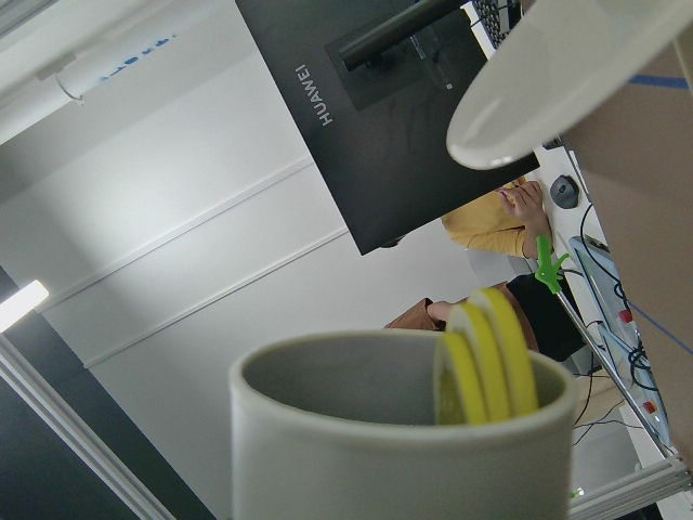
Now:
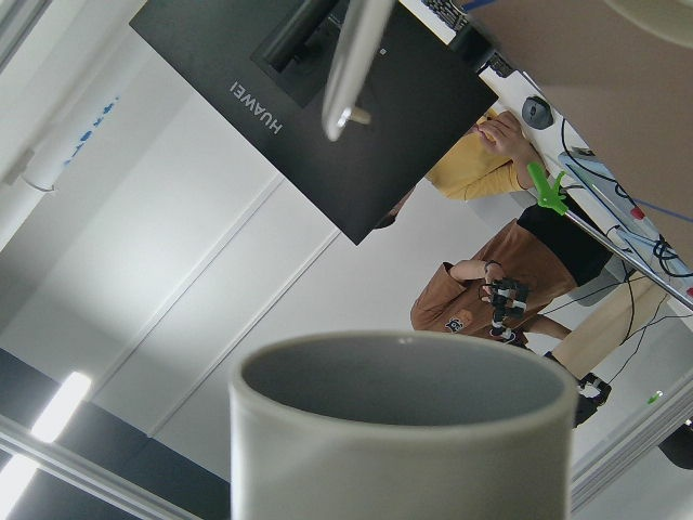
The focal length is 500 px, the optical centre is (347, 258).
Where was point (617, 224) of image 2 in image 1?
[601, 320]
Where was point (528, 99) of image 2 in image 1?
[562, 176]
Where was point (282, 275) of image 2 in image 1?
[268, 258]
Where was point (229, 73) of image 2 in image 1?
[300, 53]
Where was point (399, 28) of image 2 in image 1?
[471, 70]
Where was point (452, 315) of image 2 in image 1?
hidden
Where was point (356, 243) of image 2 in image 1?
[362, 254]
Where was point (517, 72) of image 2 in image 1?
[562, 148]
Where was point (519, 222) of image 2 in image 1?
[508, 286]
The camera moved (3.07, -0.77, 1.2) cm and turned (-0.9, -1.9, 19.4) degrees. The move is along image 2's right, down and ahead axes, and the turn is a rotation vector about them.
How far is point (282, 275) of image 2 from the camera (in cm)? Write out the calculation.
In image 1: (268, 258)
Lens distortion: small
Without the rotation = (268, 258) rotated by (0.9, 1.9, -19.4) degrees = (288, 274)
Parallax in x = 288 - 282 = 6 px, too small to triangulate
Estimated depth ≈ 280.2 cm
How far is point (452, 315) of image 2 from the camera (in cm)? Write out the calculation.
In image 1: hidden, so can't triangulate
Estimated depth ≈ 212.7 cm
